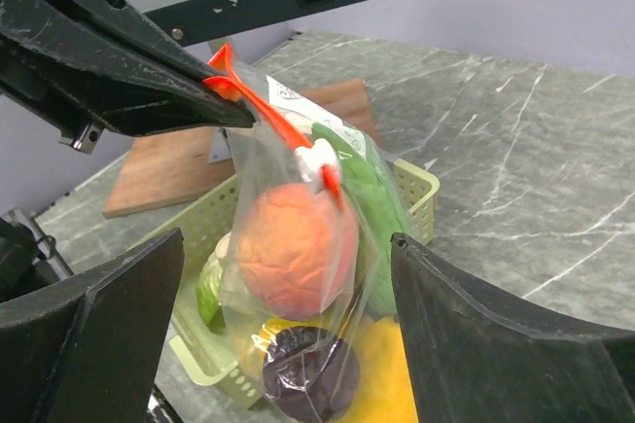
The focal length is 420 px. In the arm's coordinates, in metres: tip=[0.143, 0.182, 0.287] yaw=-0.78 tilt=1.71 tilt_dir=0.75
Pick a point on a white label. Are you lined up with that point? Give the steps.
White label: pixel (285, 99)
Where the gripper would land, going straight down: (341, 363)
Error right in the image ≈ -0.002 m
Error up in the image ≈ 0.096 m
Image right, in the arm's axes = (cos(yaw), sin(yaw)) = (cos(-0.78), sin(-0.78)) = (0.711, -0.703)
Image up, in the arm's axes = (-sin(yaw), cos(yaw)) = (0.703, 0.711)
Move = error right · image right + error up · image up = -0.002 · (0.711, -0.703) + 0.096 · (0.703, 0.711) = (0.066, 0.070) m
New position = tip + move = (0.143, 0.182) + (0.066, 0.070) = (0.209, 0.252) m
Length of the move = √(0.066² + 0.070²) = 0.096 m
Lined up (within 0.02 m)? 0.096 ≥ 0.02, so no
